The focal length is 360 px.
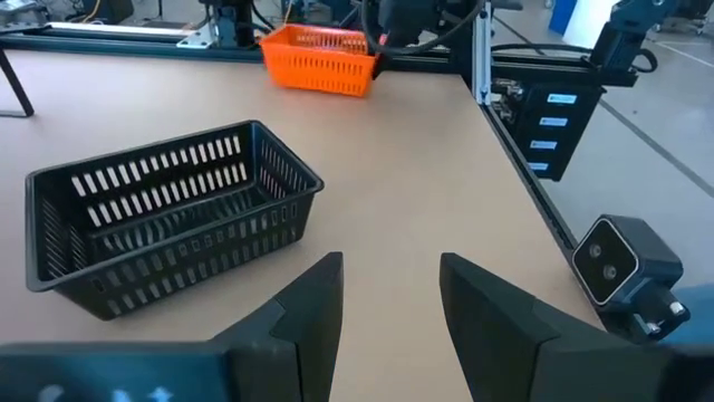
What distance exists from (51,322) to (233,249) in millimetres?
114

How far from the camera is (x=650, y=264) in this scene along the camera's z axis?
20.2cm

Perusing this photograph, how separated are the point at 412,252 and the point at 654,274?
5.77 inches

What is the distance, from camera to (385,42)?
0.432 metres

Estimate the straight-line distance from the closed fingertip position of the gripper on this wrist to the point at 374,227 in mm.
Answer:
185

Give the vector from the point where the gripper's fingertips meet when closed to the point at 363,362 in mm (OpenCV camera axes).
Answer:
(-8, 71, 97)

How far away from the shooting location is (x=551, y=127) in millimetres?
632

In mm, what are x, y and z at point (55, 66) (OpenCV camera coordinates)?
(-450, -204, 527)

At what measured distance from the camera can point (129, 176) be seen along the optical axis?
25.8 centimetres

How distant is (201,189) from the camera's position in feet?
0.969

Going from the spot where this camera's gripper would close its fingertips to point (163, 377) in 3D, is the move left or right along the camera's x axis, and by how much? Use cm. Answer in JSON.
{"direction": "left", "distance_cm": 2.9}

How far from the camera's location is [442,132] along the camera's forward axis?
0.430 meters

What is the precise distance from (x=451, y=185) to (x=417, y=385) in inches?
7.74

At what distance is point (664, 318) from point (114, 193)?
361 mm

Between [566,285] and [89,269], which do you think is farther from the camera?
[566,285]

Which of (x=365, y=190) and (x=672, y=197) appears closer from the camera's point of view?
(x=365, y=190)

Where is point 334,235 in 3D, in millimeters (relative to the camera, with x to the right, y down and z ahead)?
(-21, 24, 285)

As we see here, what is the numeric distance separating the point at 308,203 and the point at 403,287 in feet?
0.285

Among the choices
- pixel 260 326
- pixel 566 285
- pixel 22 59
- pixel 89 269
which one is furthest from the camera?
pixel 22 59

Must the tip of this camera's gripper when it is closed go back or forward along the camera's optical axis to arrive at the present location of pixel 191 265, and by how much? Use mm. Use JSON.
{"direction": "forward", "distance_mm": 105}

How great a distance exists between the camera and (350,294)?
0.243m

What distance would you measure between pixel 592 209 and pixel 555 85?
140.2 cm

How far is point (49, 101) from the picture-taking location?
43.7 centimetres

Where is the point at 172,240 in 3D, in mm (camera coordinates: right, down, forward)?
(-101, 19, 193)

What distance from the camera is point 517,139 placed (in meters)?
0.649

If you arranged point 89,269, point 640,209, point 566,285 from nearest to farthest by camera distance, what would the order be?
point 89,269 < point 566,285 < point 640,209

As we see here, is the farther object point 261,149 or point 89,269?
point 261,149
